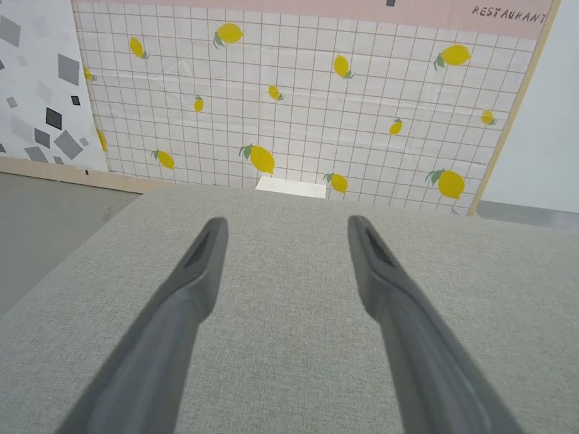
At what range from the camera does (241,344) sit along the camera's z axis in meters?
0.264

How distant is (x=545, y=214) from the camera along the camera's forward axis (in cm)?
114.5

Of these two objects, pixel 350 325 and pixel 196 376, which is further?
pixel 350 325

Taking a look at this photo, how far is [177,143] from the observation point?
3.288 feet

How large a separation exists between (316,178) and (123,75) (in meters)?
0.685

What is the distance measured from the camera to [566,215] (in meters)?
1.154

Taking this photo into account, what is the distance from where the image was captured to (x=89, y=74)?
35.65 inches

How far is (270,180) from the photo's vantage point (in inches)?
40.12

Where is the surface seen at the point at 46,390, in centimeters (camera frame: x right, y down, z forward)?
(-18.9, 13.5, 22.6)

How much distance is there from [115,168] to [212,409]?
1097 mm

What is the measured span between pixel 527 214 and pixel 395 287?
133.6 cm

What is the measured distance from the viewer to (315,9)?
75.3cm

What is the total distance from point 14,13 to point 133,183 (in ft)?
2.041

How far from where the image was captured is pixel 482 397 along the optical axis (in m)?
0.064

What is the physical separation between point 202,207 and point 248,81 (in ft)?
1.843

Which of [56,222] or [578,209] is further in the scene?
[578,209]

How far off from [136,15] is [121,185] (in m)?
0.596

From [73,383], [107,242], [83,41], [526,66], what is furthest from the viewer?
[83,41]

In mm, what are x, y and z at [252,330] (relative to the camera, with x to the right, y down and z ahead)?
(-34, 101, 276)

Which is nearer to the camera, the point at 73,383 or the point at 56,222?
the point at 73,383

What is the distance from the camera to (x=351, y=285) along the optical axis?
0.329 metres

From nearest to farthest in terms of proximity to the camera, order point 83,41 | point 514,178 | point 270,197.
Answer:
point 270,197, point 83,41, point 514,178

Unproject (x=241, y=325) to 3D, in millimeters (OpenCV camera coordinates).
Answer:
(-44, 98, 279)
